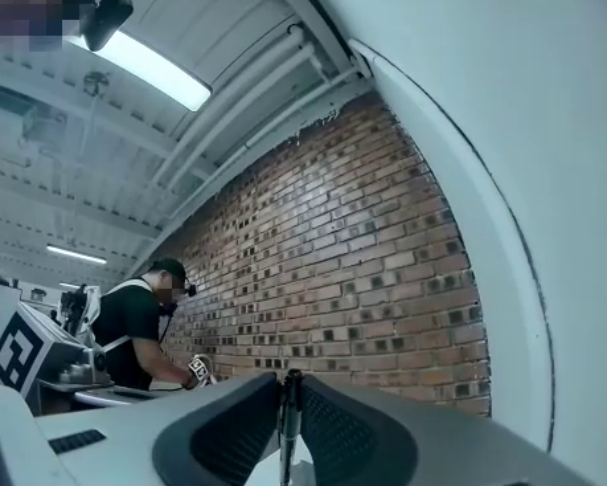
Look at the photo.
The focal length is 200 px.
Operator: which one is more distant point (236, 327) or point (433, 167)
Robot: Point (236, 327)
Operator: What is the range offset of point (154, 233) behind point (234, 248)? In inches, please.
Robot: Approximately 58.4 inches
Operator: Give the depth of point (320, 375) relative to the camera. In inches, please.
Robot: Approximately 28.0 inches
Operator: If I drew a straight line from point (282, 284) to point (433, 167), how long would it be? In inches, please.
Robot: Approximately 34.1 inches
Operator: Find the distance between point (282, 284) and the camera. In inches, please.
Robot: Approximately 39.5 inches
